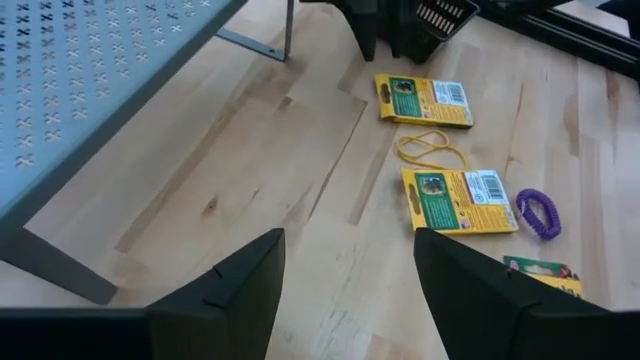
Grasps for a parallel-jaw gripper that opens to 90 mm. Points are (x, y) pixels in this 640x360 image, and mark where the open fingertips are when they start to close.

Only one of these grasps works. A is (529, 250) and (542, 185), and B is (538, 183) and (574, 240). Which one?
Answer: A

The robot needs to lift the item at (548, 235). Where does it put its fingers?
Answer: [[511, 185], [560, 247]]

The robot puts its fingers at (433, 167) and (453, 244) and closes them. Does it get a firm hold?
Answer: Yes

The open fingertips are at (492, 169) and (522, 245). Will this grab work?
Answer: No

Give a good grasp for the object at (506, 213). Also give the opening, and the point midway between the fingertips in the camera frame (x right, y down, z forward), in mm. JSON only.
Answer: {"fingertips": [[443, 165], [466, 246]], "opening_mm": 90, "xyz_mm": [134, 21, 329]}

